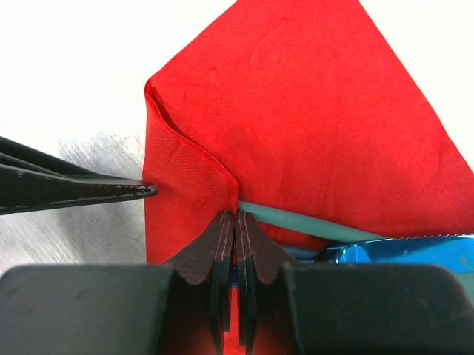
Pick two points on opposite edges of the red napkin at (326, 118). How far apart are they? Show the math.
Real size: about 13.7 cm
Edges: (147, 136), (431, 108)
Apparent size = sqrt((431 - 147)^2 + (136 - 108)^2) = 285 px
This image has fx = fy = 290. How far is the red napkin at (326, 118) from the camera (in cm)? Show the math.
Distance = focal length * real size / apparent size = 290 * 13.7 / 285 = 13.9 cm
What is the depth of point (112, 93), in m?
0.160
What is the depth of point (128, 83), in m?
0.157
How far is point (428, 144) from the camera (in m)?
0.129
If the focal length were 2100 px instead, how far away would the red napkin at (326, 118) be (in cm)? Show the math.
Distance = focal length * real size / apparent size = 2100 * 13.7 / 285 = 100.9 cm
